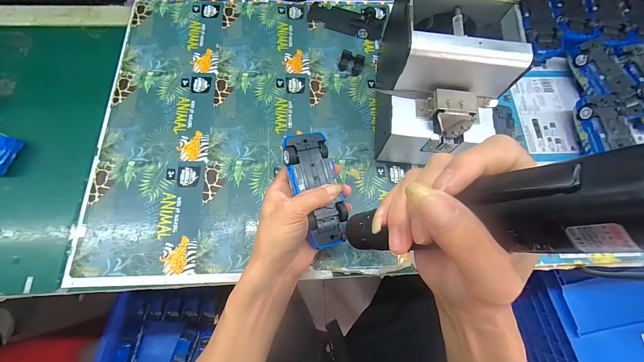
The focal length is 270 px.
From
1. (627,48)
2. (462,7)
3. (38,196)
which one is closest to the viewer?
(462,7)

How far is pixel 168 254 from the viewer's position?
330 millimetres

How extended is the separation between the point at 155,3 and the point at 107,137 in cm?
24.8

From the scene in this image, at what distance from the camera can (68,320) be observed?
1009 millimetres

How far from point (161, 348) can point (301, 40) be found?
95.2 centimetres

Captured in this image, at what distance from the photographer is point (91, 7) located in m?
0.446

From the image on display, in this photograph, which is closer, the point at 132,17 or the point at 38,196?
the point at 38,196

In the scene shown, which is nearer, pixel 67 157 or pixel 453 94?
pixel 453 94

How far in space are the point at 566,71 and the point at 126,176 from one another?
2.210 feet

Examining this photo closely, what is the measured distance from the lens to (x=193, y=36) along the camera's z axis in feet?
1.427

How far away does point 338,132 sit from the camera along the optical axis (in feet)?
1.291

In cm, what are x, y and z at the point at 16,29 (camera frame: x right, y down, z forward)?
(-47.4, -23.5, 42.2)

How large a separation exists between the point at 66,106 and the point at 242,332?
0.391 m

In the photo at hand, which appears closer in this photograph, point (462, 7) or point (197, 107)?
point (462, 7)

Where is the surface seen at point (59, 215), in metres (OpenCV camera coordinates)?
(-0.331, 0.044, 0.343)

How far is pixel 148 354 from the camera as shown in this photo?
0.818 meters

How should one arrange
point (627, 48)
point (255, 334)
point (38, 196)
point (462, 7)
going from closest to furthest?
point (255, 334), point (462, 7), point (38, 196), point (627, 48)

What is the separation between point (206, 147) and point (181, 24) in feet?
0.745

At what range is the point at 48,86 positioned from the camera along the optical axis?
1.266 feet

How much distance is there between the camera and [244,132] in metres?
0.387

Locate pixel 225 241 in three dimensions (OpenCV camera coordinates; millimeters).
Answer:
(-120, 75, 339)

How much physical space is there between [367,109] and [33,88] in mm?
479

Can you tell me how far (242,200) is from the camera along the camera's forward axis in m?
0.356
